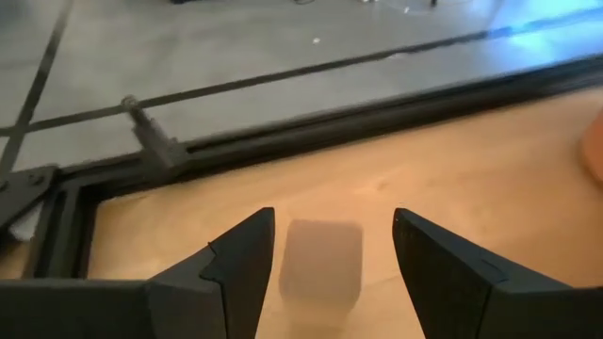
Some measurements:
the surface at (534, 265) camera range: 16.7cm
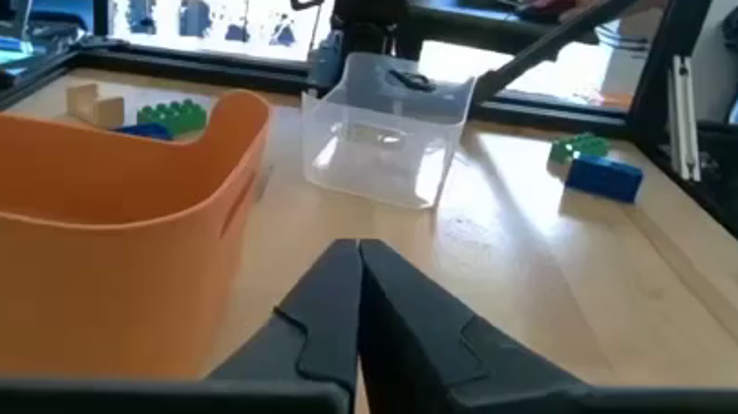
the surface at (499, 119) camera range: 77.1cm
